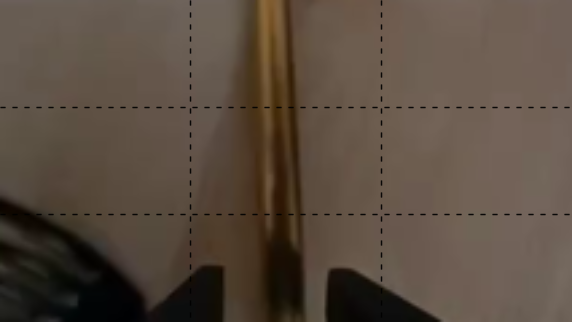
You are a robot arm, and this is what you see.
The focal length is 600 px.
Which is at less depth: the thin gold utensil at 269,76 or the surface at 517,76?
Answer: That's the thin gold utensil at 269,76.
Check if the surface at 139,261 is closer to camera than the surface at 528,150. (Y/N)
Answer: Y
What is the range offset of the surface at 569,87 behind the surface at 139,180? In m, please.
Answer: The surface at 569,87 is 0.033 meters farther back.
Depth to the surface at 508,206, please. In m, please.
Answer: It's roughly 0.142 meters from the lens.
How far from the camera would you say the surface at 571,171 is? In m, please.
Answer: 0.146 meters or so.
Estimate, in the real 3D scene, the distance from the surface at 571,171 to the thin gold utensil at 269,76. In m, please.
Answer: They're about 0.080 meters apart.
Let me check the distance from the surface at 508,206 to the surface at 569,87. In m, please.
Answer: Around 0.030 meters, point to point.
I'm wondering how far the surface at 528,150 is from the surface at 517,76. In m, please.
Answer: It's about 0.017 meters.
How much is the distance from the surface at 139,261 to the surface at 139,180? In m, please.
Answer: I get 0.016 meters.
